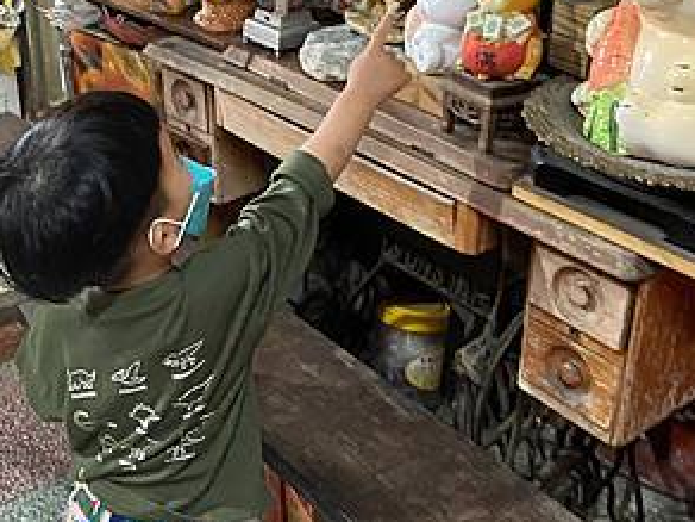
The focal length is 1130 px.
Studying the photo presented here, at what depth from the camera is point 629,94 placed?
4.29 ft

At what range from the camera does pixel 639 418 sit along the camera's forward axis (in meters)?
1.43

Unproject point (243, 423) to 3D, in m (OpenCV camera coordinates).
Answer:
(-0.12, 0.18, 1.27)

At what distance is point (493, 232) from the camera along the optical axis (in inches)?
59.2

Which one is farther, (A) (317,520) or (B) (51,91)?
(B) (51,91)

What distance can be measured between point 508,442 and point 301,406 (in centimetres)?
40

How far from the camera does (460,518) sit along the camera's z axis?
145cm

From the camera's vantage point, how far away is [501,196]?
1412 mm

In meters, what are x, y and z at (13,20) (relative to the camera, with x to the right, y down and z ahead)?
(-1.06, -0.76, 3.44)

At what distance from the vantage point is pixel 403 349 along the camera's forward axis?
2105mm

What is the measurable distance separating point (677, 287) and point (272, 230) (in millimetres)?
494

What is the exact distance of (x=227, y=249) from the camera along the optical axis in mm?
1167

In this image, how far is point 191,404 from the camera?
1170mm

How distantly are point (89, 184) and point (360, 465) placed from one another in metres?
0.67

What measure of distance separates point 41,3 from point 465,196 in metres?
2.51

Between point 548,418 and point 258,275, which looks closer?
point 258,275

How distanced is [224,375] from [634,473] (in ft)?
3.01

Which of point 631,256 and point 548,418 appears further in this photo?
point 548,418

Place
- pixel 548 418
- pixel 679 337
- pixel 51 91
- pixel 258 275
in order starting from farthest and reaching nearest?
pixel 51 91, pixel 548 418, pixel 679 337, pixel 258 275

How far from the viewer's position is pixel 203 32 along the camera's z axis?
1.86m

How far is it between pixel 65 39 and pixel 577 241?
1.33 meters

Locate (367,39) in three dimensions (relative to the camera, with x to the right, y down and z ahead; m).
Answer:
(0.03, -0.33, 1.69)

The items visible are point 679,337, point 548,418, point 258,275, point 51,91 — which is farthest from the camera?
point 51,91
